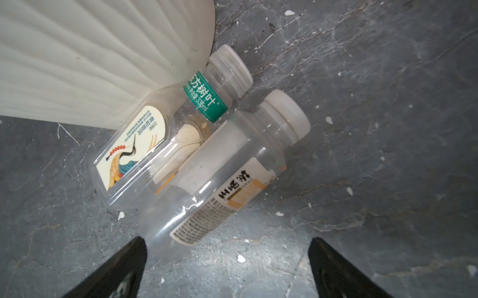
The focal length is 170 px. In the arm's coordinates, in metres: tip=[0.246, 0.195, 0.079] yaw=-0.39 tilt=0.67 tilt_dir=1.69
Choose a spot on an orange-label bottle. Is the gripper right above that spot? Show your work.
Orange-label bottle: pixel (219, 180)
Spot straight below the gripper: (253, 212)
Gap right in the image ~ -0.010 m
Gap up in the image ~ 0.032 m
Image right, in the arm's axes = (cos(yaw), sin(yaw)) = (cos(-0.39), sin(-0.39)) = (0.925, -0.380)
Image up, in the arm's axes = (-sin(yaw), cos(yaw)) = (0.380, 0.925)
Move = gap right * image right + gap up * image up = -0.010 * (0.925, -0.380) + 0.032 * (0.380, 0.925) = (0.003, 0.033) m
New position = tip + move = (0.246, 0.195) + (0.003, 0.033) = (0.249, 0.228) m
Distance to move = sqrt(0.003**2 + 0.033**2) = 0.033 m
Lined up (within 0.02 m)? 0.033 >= 0.02, so no
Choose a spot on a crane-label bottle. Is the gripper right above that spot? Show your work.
Crane-label bottle: pixel (134, 147)
Spot straight below the gripper: (253, 212)
Gap right in the image ~ -0.081 m
Gap up in the image ~ 0.055 m
Image right, in the arm's axes = (cos(yaw), sin(yaw)) = (cos(-0.39), sin(-0.39)) = (0.925, -0.380)
Image up, in the arm's axes = (-sin(yaw), cos(yaw)) = (0.380, 0.925)
Move = gap right * image right + gap up * image up = -0.081 * (0.925, -0.380) + 0.055 * (0.380, 0.925) = (-0.054, 0.082) m
New position = tip + move = (0.246, 0.195) + (-0.054, 0.082) = (0.192, 0.277) m
Distance to move = sqrt((-0.054)**2 + 0.082**2) = 0.098 m
Lined up (within 0.02 m)? 0.098 >= 0.02, so no
